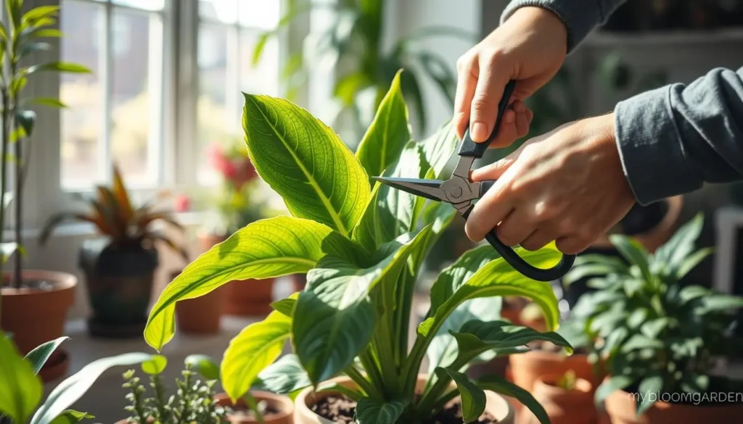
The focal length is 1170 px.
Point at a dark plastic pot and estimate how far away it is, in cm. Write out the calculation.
Pixel: (117, 286)
Edges: (115, 246), (121, 337)
Size in the image = √((121 − 115)² + (337 − 246)²) = 91 px
True size ≈ 14.3 cm
Depth = focal length × true size ÷ size in the image = 1170 × 14.3 ÷ 91 = 183.9 cm
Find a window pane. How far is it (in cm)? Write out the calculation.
Pixel: (134, 94)
Edges: (134, 12), (134, 183)
Size in the image = 183 − 12 = 171 px
True size ≈ 33.4 cm
Depth = focal length × true size ÷ size in the image = 1170 × 33.4 ÷ 171 = 228.5 cm
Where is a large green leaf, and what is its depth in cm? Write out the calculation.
Pixel: (248, 264)
Edges: (150, 312), (329, 228)
Size in the image = √((329 − 150)² + (312 − 228)²) = 198 px
True size ≈ 20.7 cm
Depth = focal length × true size ÷ size in the image = 1170 × 20.7 ÷ 198 = 122.3 cm
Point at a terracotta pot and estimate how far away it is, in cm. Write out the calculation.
Pixel: (548, 367)
Edges: (509, 367), (591, 366)
Size in the image = √((591 − 509)² + (367 − 366)²) = 82 px
True size ≈ 11.4 cm
Depth = focal length × true size ÷ size in the image = 1170 × 11.4 ÷ 82 = 162.7 cm
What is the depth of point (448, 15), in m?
2.94
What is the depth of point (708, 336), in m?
1.57
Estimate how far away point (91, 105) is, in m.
2.20
